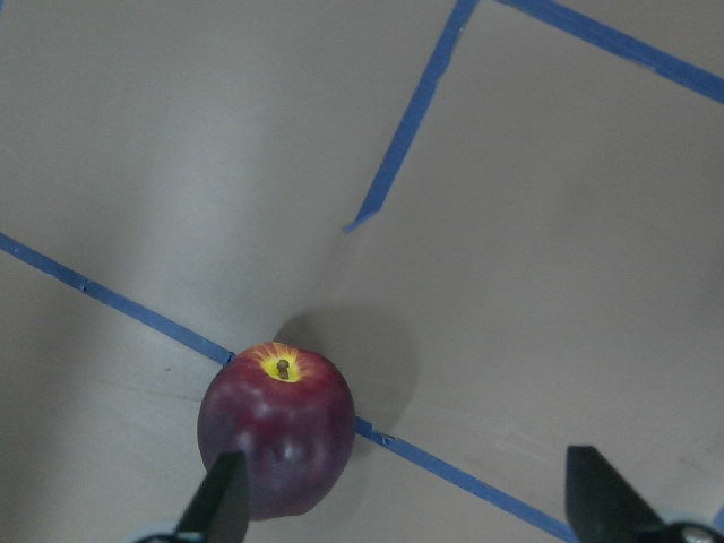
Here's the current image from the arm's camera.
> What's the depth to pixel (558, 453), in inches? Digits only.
11.3
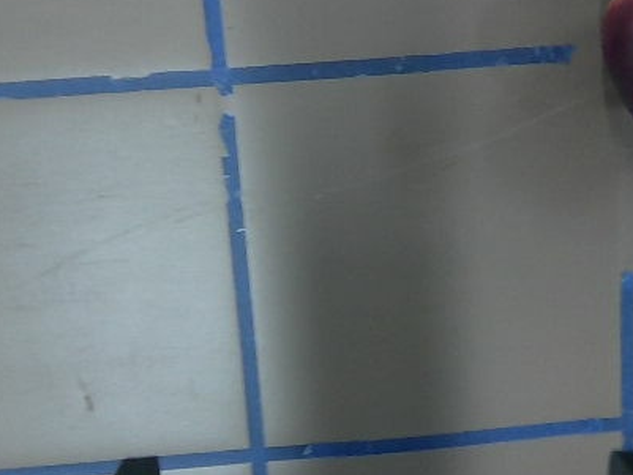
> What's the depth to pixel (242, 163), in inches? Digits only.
17.1
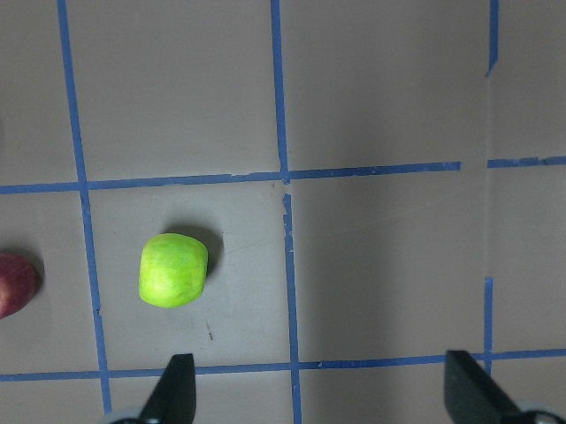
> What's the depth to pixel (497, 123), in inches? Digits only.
18.5
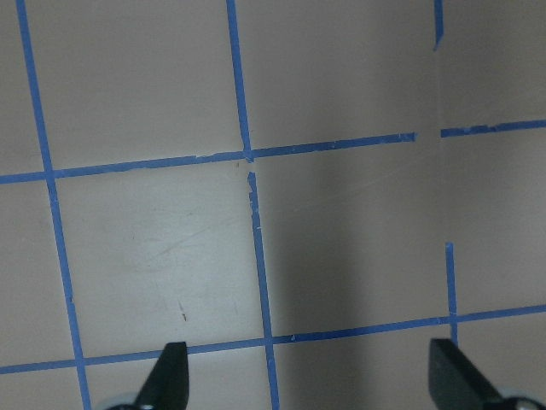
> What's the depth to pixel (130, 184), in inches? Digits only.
18.8
